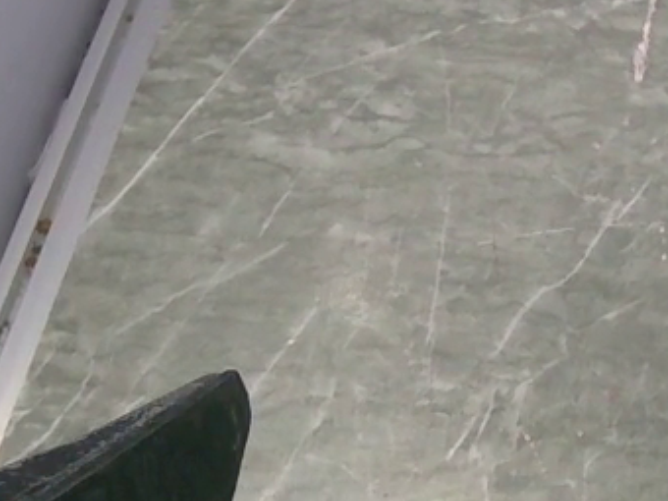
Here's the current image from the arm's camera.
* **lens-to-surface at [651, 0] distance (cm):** 48.7
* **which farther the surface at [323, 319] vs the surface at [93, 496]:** surface at [323, 319]
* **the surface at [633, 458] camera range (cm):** 38.5
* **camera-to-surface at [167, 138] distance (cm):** 50.1
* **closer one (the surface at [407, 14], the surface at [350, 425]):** surface at [350, 425]
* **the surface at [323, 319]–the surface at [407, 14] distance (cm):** 19.3
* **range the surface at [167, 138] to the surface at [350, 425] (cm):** 19.4
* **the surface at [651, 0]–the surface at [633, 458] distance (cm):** 27.4
